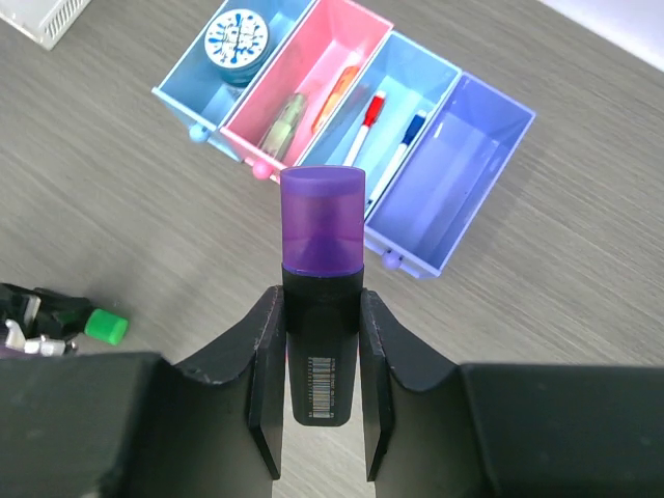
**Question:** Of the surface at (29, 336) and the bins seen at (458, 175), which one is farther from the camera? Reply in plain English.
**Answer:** Of the bins seen at (458, 175) and the surface at (29, 336), the one sitting further away is the bins seen at (458, 175).

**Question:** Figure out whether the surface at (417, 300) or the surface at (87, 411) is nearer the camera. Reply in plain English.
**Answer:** When the surface at (87, 411) and the surface at (417, 300) are compared by distance to the camera, the closer is the surface at (87, 411).

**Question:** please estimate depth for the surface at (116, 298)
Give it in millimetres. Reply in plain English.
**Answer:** From the lens, the surface at (116, 298) is about 412 millimetres away.

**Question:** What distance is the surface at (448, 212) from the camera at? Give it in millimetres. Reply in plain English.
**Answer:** Looking through the camera, the surface at (448, 212) is about 407 millimetres away.

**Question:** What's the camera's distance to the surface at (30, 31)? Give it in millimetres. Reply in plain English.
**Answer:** The surface at (30, 31) appears at a camera distance of 430 millimetres.

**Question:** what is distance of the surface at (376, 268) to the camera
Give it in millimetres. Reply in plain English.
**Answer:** In camera coordinates, the surface at (376, 268) has a depth of 404 millimetres.

